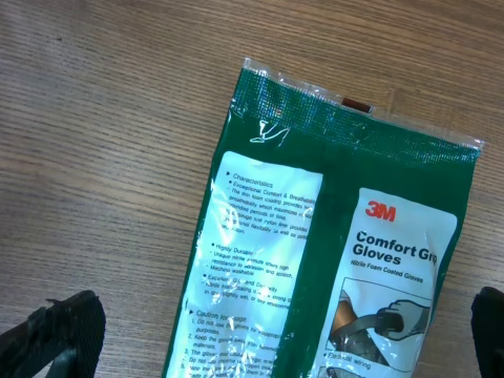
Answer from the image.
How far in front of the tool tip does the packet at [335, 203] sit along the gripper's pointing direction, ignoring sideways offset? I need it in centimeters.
8.1
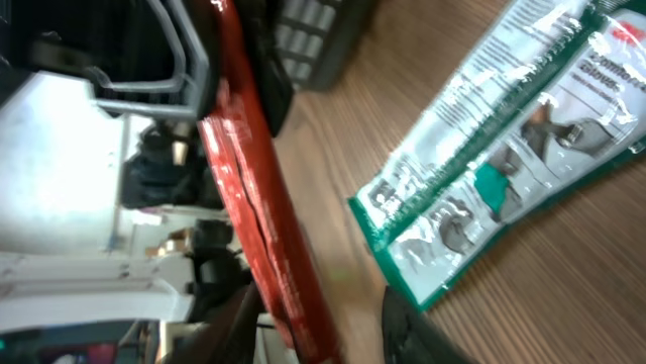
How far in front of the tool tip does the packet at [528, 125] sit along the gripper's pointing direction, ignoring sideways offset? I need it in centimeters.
14.6
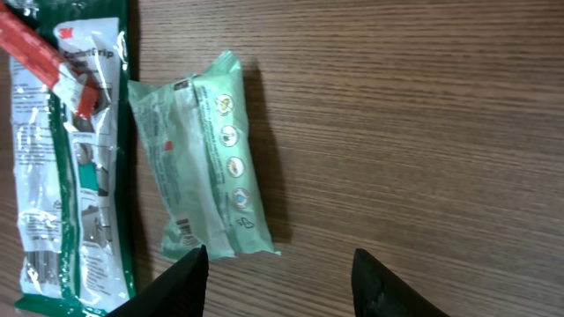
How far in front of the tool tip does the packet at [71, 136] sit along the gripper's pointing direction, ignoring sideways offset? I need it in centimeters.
14.5
